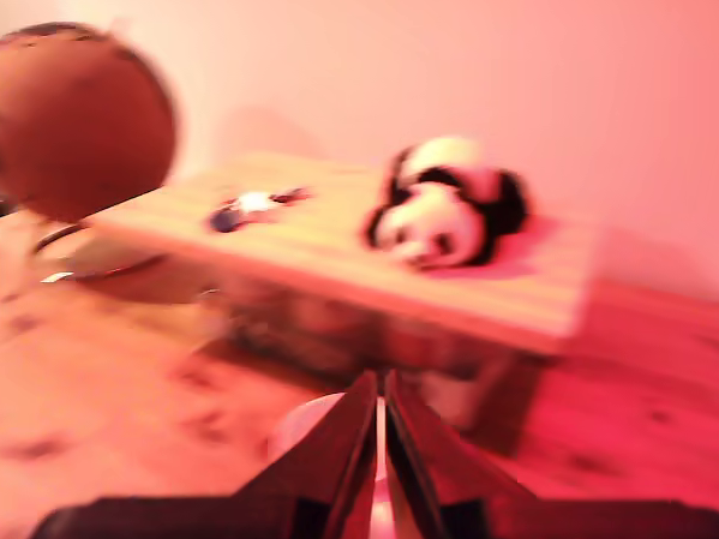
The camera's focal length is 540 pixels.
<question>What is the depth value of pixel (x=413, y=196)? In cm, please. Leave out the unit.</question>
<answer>44.9</answer>
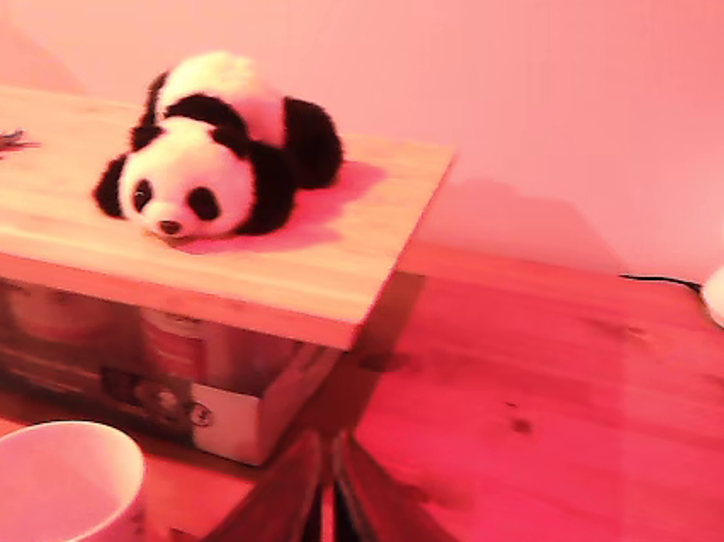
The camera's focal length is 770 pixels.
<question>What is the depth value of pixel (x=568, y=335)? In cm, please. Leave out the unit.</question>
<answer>64.6</answer>
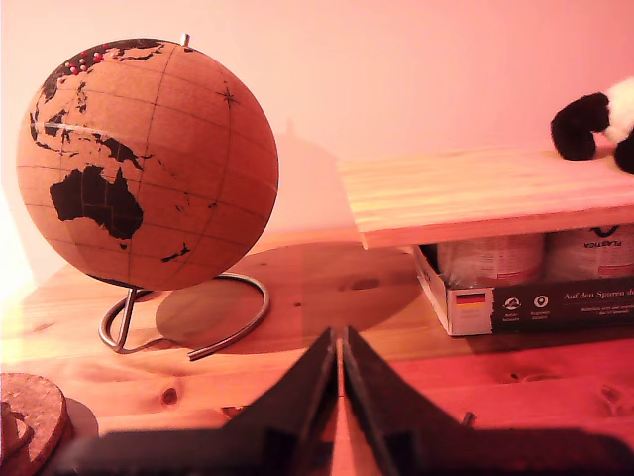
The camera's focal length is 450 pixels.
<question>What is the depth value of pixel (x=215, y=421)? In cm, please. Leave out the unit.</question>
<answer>37.0</answer>
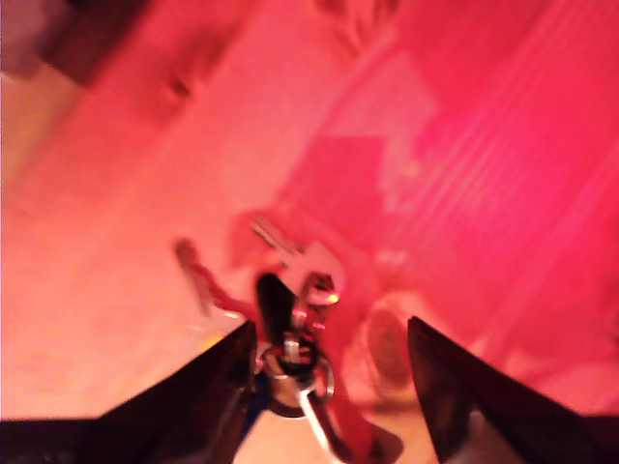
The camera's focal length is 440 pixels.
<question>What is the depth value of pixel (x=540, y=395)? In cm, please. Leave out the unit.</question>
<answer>8.6</answer>
